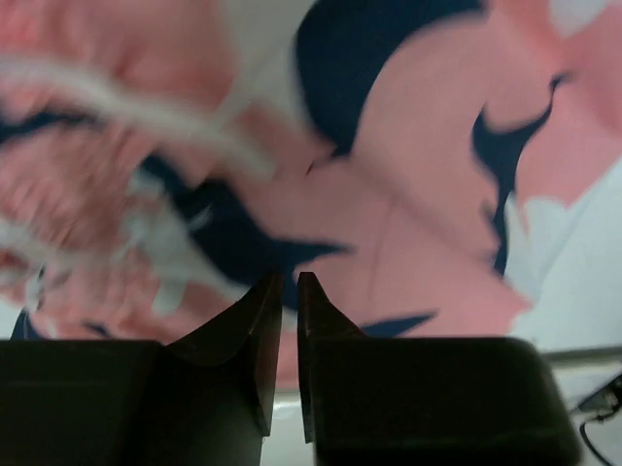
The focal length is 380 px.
1. At which pixel can you see the fabric, and how far away, in cm?
(418, 194), 16.2 cm
